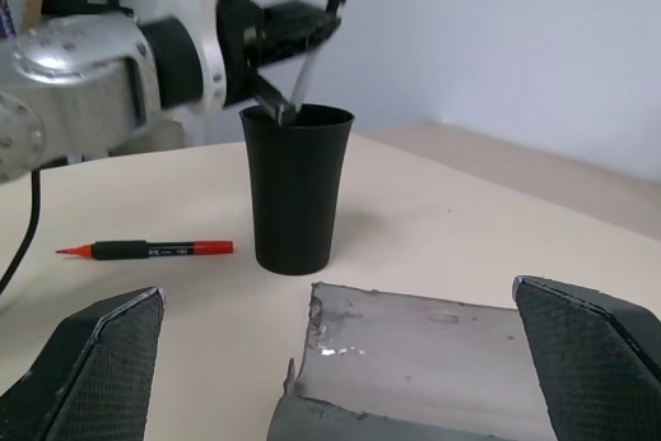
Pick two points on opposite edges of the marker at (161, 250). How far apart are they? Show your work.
Actual span ≈ 13.7 cm
Edge pixels: (59, 250), (232, 250)
Apparent span = 232 - 59 = 173 px
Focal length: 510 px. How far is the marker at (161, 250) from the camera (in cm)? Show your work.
Distance = focal length · actual span / apparent span = 510 · 13.7 / 173 = 40.4 cm
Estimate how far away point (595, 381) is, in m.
0.074
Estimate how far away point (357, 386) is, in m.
0.277
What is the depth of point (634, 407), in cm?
6.6
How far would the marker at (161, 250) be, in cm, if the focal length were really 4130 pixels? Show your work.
Distance = focal length · actual span / apparent span = 4130 · 13.7 / 173 = 327.1 cm
